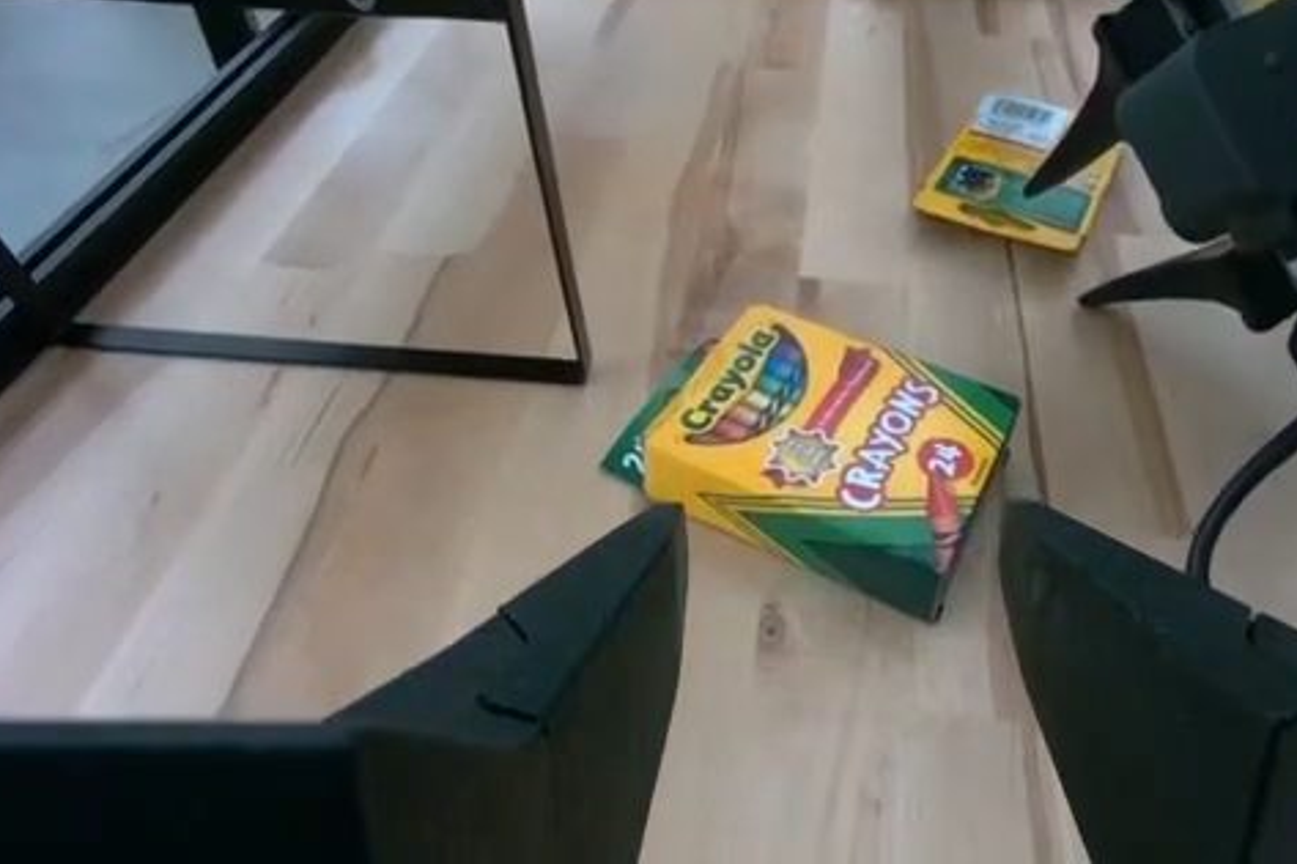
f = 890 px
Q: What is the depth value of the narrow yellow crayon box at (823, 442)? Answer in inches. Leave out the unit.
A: 10.4
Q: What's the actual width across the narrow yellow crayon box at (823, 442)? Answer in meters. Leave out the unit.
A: 0.097
